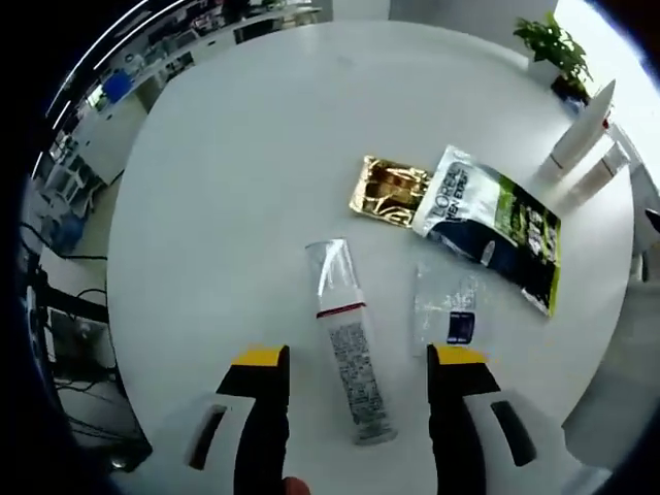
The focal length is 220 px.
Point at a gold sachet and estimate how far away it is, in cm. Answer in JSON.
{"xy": [390, 190], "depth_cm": 16.6}
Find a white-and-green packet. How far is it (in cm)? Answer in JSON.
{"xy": [498, 221], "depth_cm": 15.6}
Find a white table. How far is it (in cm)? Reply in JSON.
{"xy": [227, 187], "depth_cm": 16.9}
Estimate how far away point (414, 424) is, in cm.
10.9
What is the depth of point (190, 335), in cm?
12.5
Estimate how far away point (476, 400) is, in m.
0.06
